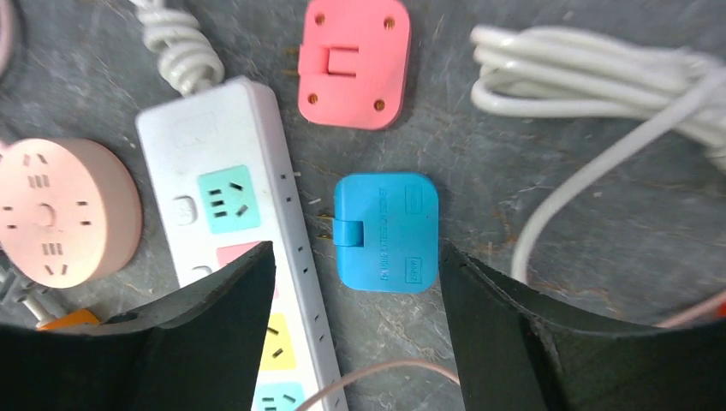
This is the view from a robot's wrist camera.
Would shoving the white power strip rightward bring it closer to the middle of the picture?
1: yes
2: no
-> 1
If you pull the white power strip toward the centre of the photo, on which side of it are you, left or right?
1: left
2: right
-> 2
